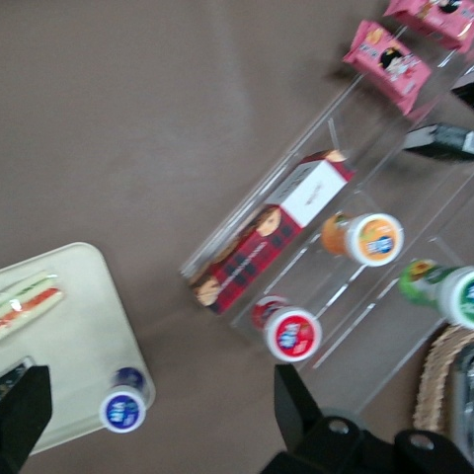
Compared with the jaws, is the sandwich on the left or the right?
left
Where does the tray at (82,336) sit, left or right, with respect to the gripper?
left
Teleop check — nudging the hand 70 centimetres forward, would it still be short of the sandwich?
no
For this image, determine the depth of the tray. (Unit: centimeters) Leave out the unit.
54.7
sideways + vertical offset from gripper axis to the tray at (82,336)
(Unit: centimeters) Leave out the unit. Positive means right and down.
-14.7, 13.9
